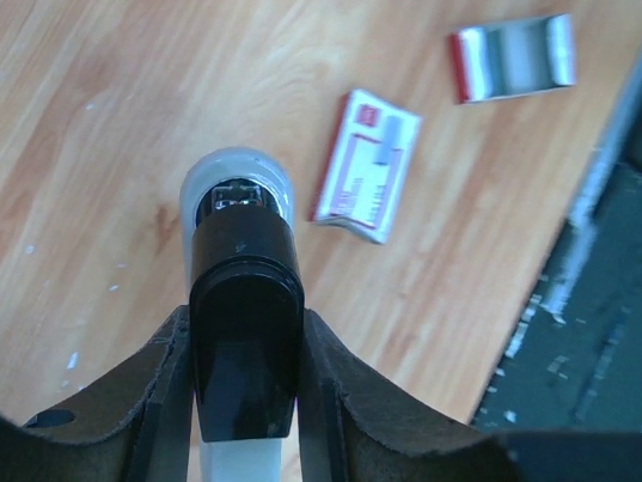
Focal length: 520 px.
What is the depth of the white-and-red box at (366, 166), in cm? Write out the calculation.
Actual size ≈ 6.6 cm
Edges: (349, 228), (386, 102)
Size in the image = √((386 − 349)² + (228 − 102)²) = 131 px
Distance = focal length × actual size ÷ size in the image = 520 × 6.6 ÷ 131 = 26.2 cm
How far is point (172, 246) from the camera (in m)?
0.245
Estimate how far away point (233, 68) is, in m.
0.247
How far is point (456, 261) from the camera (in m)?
0.285
